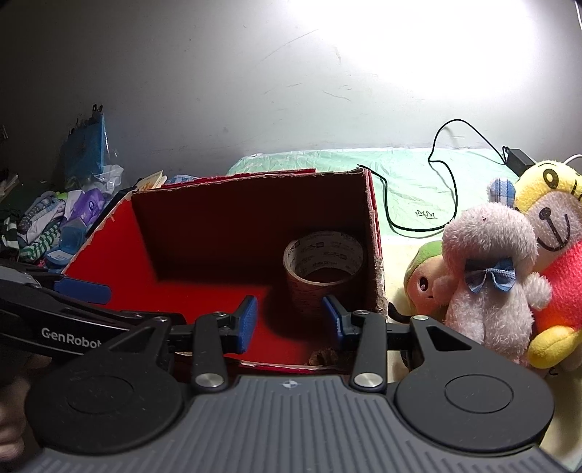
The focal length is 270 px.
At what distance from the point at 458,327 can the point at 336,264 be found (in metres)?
0.186

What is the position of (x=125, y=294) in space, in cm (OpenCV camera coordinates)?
(-21.4, 7.6, 29.7)

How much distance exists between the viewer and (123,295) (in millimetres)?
294

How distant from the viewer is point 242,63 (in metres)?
0.529

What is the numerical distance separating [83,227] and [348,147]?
0.709 meters

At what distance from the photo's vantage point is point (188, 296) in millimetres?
334

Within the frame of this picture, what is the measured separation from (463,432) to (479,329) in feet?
0.489

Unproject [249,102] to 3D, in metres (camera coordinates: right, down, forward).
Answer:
(-0.100, -0.317, 0.591)

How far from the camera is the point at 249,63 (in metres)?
0.527

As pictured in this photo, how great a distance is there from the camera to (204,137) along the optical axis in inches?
26.47

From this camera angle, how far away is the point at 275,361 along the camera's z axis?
0.248m

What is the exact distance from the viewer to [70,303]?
0.099 meters

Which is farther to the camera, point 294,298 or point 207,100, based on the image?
point 207,100

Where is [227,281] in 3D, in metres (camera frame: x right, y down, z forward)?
(-0.084, 0.060, 0.345)

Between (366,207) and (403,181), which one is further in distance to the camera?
(403,181)

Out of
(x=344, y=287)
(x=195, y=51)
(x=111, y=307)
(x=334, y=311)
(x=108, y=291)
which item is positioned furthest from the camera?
(x=195, y=51)

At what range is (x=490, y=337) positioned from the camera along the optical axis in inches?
5.24

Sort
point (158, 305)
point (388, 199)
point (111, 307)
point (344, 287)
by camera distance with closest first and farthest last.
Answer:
point (344, 287) < point (111, 307) < point (158, 305) < point (388, 199)

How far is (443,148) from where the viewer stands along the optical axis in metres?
0.546

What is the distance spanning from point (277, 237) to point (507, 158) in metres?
0.541

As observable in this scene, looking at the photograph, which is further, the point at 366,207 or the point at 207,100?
the point at 207,100

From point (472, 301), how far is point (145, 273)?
380 millimetres

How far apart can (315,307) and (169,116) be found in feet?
2.164
